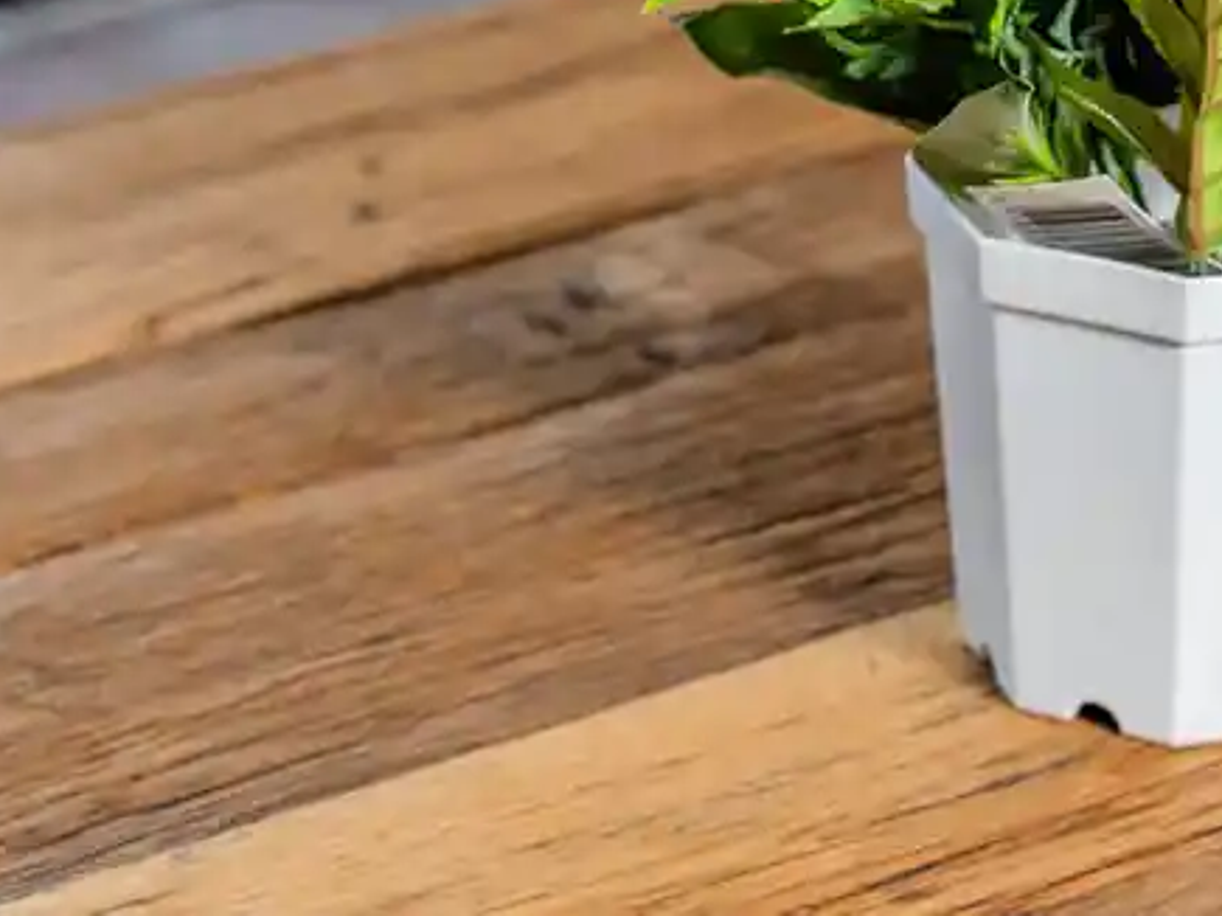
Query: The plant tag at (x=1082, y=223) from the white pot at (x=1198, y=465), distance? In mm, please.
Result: 42 mm or so.
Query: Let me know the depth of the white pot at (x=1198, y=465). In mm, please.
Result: Approximately 830 mm.
